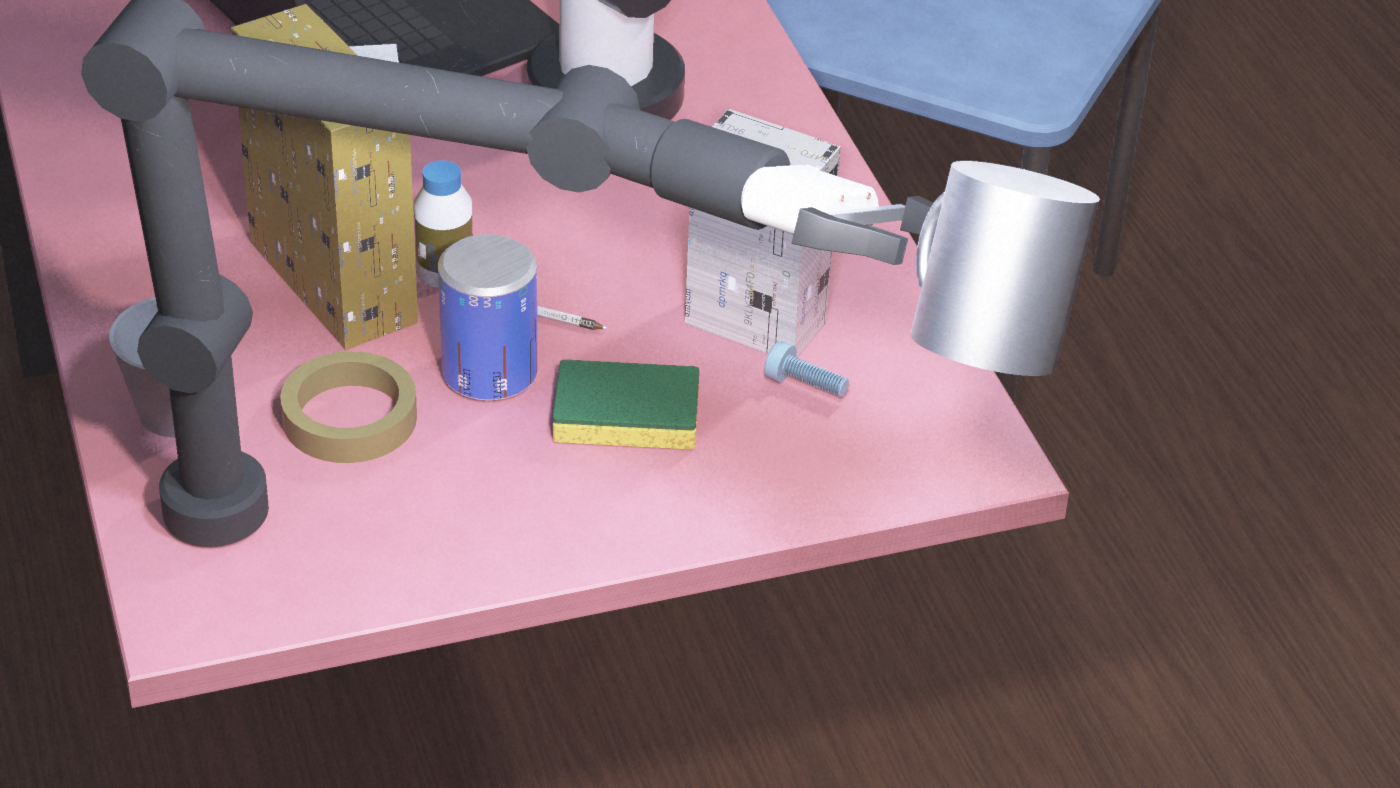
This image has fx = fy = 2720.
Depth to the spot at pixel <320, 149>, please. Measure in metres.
Looks like 2.02 m.

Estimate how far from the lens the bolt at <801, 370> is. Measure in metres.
Looks like 2.09 m.

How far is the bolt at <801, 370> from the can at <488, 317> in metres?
My estimate is 0.25 m.

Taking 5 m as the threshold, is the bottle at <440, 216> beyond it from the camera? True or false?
false

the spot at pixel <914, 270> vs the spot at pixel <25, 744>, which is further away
The spot at pixel <25, 744> is further away.

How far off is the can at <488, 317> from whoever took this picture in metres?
It's about 2.03 m away.

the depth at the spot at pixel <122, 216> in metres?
2.24 m or so.

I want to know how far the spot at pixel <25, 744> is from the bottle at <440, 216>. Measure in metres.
It's about 0.89 m.

